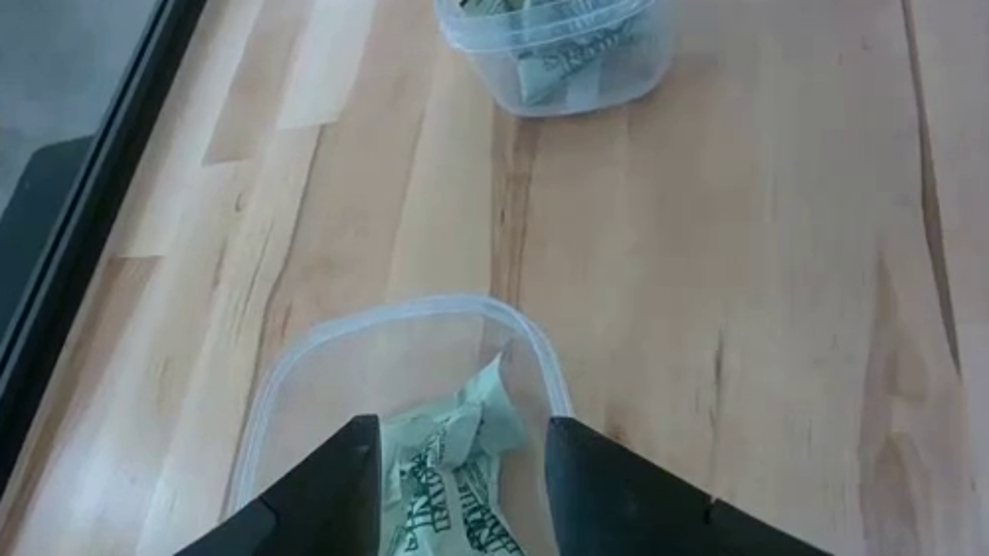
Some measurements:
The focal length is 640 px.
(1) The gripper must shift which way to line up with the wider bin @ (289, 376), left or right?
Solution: It's left for the wider bin @ (289, 376).
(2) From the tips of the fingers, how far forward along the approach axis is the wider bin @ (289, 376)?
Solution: It's 0.137 m.
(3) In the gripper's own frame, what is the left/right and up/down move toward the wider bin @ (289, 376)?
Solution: You'd move 0.057 m left and 0.048 m down.
